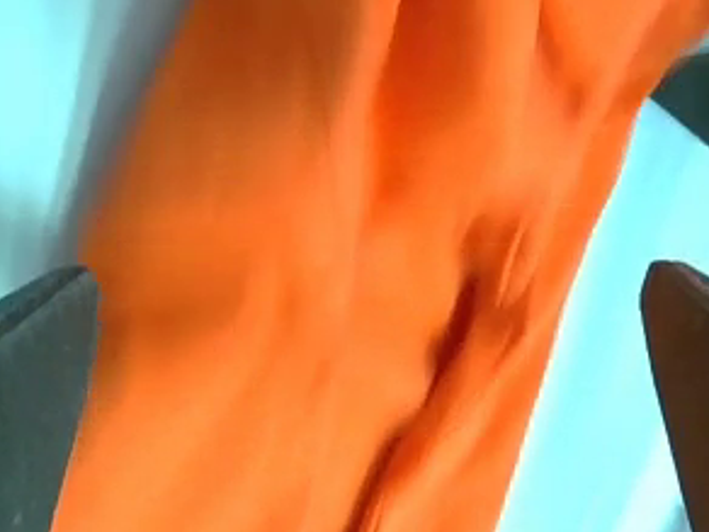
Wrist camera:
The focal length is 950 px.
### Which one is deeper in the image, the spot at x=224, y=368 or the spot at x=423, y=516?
the spot at x=423, y=516

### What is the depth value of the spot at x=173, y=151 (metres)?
0.163 m

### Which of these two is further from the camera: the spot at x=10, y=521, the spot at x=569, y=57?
the spot at x=569, y=57

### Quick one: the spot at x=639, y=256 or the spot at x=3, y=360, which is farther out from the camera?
the spot at x=639, y=256

